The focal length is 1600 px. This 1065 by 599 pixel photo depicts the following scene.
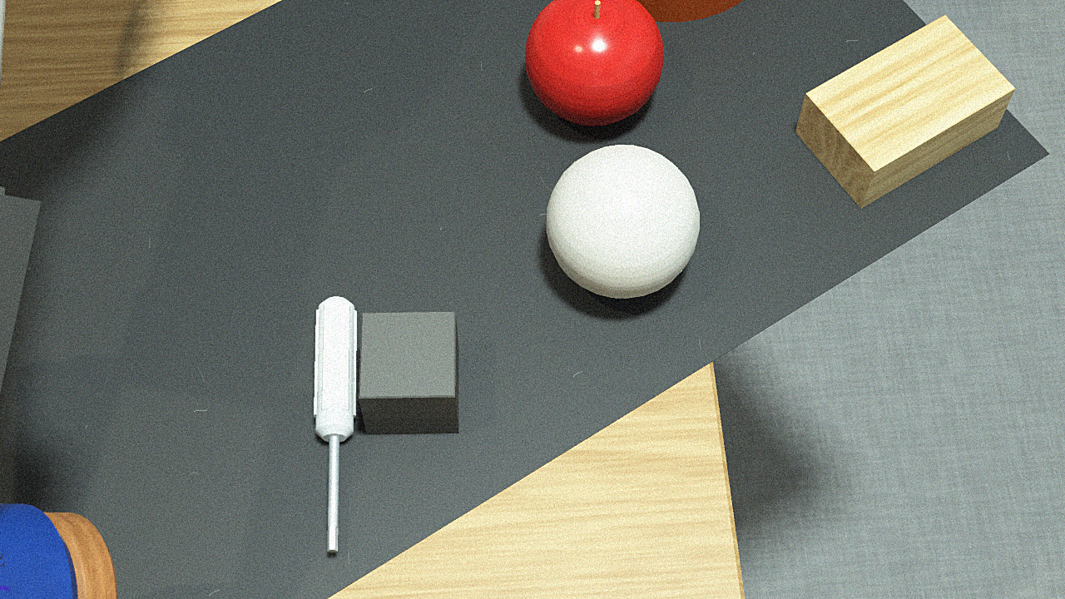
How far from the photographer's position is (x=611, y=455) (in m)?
0.68

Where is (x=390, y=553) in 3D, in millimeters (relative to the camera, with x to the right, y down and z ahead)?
(-59, 105, 662)

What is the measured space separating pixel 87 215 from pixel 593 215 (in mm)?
240

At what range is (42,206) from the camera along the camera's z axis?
29.08 inches

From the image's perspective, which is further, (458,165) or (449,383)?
(458,165)

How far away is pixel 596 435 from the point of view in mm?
687

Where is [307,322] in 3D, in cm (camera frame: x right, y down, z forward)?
(-10.0, 1.0, 71.2)

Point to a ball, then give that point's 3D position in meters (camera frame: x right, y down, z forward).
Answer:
(622, 221), at (0.037, -0.032, 0.664)

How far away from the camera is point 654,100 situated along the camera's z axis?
0.77 metres

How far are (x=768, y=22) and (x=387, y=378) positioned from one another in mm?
277

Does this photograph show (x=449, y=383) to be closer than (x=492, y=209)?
Yes

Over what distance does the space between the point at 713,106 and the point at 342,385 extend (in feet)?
0.75

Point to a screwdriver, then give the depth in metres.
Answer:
(334, 391), 0.678 metres

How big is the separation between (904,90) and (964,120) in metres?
0.03

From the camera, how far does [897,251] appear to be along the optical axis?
4.746 feet

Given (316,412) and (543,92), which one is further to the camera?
(543,92)

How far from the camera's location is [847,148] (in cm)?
72.1

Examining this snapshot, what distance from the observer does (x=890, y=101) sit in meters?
0.73

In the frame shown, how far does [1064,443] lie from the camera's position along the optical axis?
136.1 centimetres
